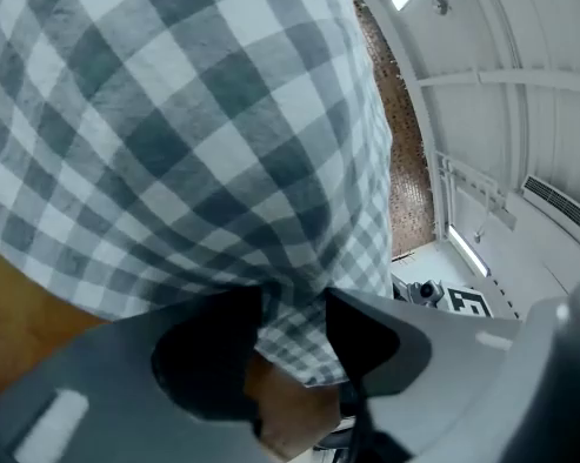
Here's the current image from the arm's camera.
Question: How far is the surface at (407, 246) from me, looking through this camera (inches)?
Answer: 173.6in

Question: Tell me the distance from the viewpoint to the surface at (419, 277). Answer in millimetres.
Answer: 3791mm

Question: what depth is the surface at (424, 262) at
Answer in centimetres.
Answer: 394.8cm

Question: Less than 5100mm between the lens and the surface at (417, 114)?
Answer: Yes

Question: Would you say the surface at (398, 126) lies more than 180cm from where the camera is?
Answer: Yes

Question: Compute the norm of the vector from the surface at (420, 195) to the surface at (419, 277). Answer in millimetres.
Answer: 2008mm

